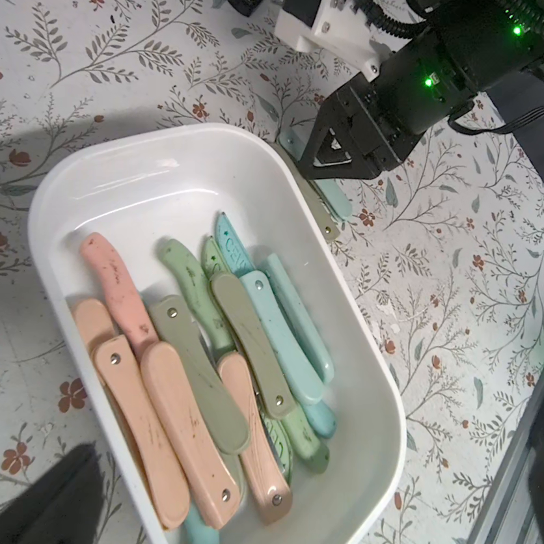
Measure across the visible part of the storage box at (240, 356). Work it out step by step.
Actual size ≈ 16.9 cm
Edge pixels: (97, 418), (357, 306)
Size in pixels = sqrt((357 - 97)^2 + (418 - 306)^2) = 283 px
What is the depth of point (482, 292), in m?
0.489
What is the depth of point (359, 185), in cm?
44.2
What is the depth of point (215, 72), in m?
0.392
